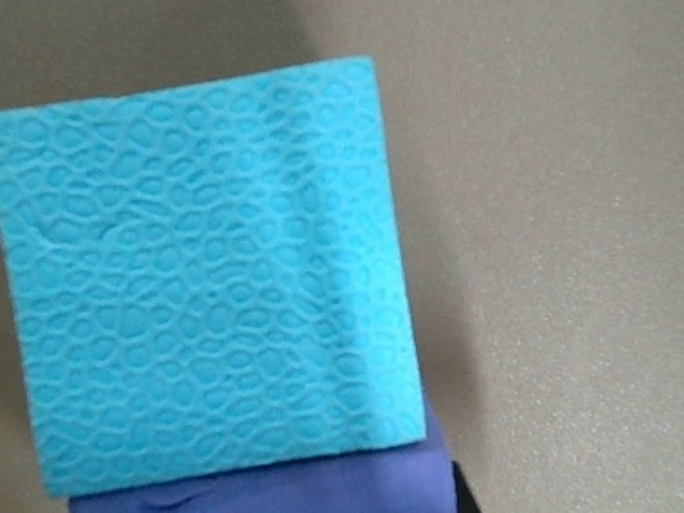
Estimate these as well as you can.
Any idea how wide the light blue block at (198, 234) is, in inches? No need to be exact.
2
what depth is the light blue block at (198, 234) at
(in inches) No need to be exact.
4
